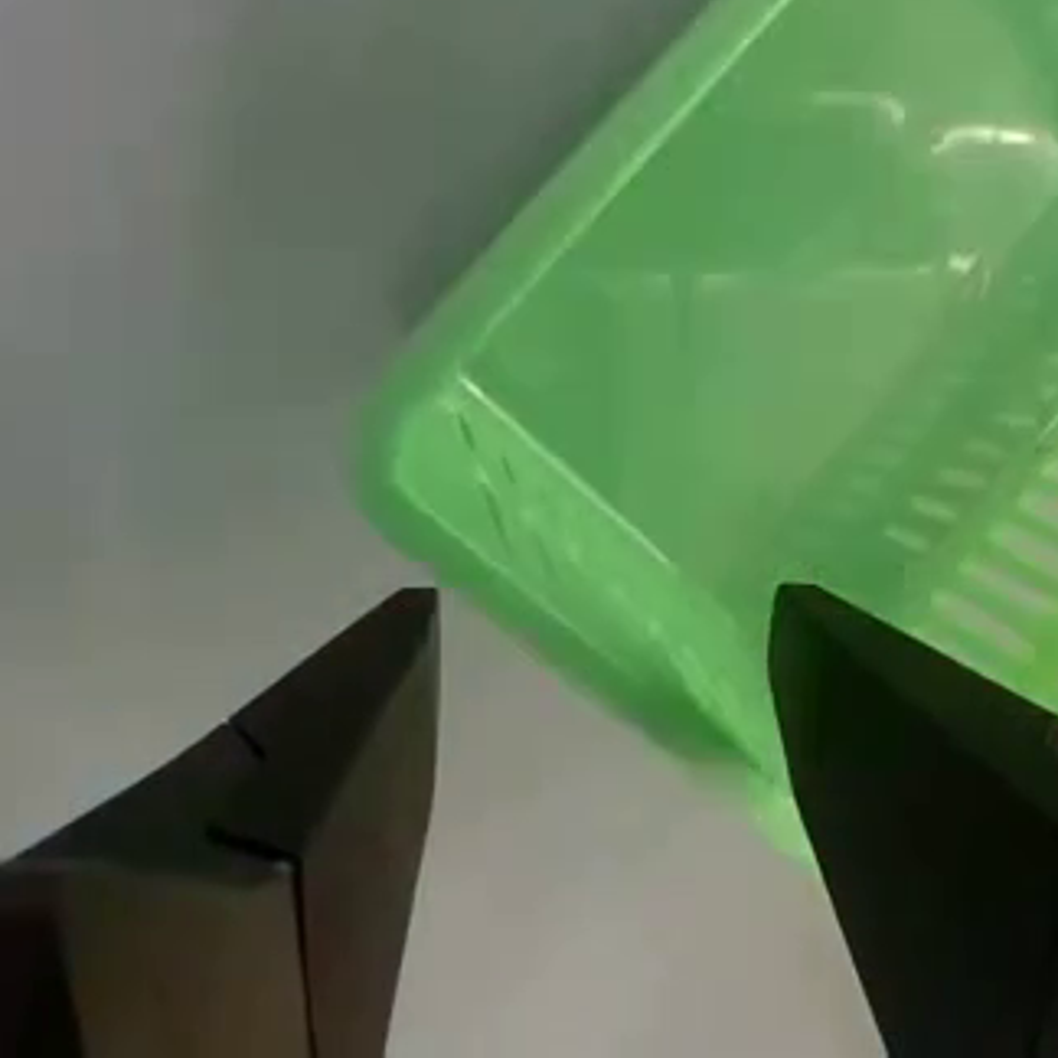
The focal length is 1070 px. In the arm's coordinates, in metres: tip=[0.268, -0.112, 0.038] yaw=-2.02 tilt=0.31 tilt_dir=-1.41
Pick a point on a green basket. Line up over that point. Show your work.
Green basket: pixel (1020, 318)
Going straight down, the gripper lands at: (636, 652)
Gap right in the picture: about 0.087 m
Gap up in the picture: about 0.031 m
Picture right, in the arm's axes = (cos(yaw), sin(yaw)) = (cos(-2.02), sin(-2.02)) = (-0.434, -0.901)
Picture up, in the arm's axes = (-sin(yaw), cos(yaw)) = (0.901, -0.434)
Move = gap right * picture right + gap up * picture up = 0.087 * (-0.434, -0.901) + 0.031 * (0.901, -0.434) = (-0.010, -0.092) m
New position = tip + move = (0.268, -0.112) + (-0.010, -0.092) = (0.258, -0.204) m
Length of the move = sqrt((-0.010)^2 + (-0.092)^2) = 0.093 m
Lined up to begin with (within 0.02 m)? 0.093 >= 0.02, so no
